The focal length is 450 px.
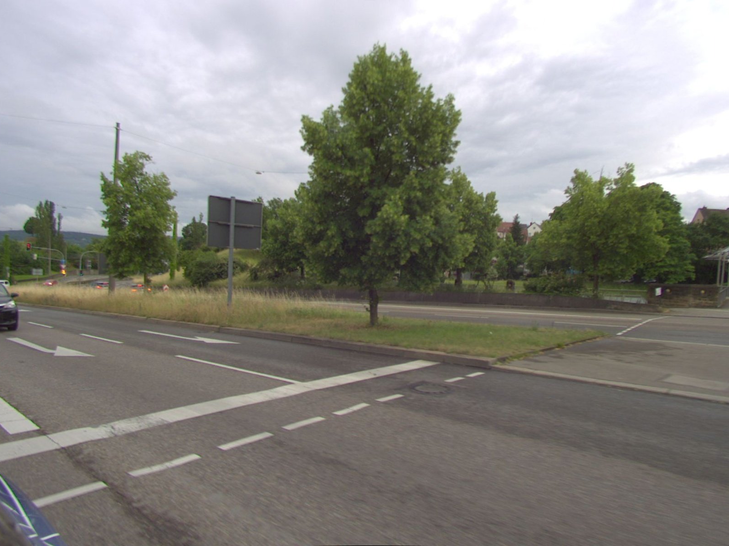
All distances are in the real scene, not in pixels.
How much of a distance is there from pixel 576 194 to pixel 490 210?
231 inches

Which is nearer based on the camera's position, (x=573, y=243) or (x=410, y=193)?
(x=410, y=193)

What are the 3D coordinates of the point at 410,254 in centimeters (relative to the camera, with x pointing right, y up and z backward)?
(120, 47, -1175)

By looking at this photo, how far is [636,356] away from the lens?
10.4m

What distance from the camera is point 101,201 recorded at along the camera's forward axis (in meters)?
23.9

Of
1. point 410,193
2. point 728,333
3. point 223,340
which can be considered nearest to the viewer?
point 410,193

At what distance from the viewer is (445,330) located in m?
15.0

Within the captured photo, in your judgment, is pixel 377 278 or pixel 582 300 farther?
pixel 582 300

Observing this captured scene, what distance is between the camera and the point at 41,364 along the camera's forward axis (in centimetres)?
857

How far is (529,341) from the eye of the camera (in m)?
11.8

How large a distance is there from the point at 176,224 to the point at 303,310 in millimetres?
13842

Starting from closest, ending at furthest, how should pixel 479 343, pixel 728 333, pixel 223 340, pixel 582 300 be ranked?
1. pixel 479 343
2. pixel 223 340
3. pixel 728 333
4. pixel 582 300

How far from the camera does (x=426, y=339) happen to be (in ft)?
36.9

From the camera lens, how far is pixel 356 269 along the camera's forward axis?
13207mm

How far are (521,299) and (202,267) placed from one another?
43.9m

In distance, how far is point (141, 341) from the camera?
502 inches

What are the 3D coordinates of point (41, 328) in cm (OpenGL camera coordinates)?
(-1119, -188, -1600)

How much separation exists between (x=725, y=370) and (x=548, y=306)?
21.5 meters

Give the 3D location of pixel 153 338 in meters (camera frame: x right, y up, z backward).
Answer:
(-6.25, -1.89, -13.59)

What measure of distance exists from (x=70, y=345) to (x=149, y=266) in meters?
14.3

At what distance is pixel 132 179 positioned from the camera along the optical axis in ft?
82.1

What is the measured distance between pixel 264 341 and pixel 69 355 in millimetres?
4630
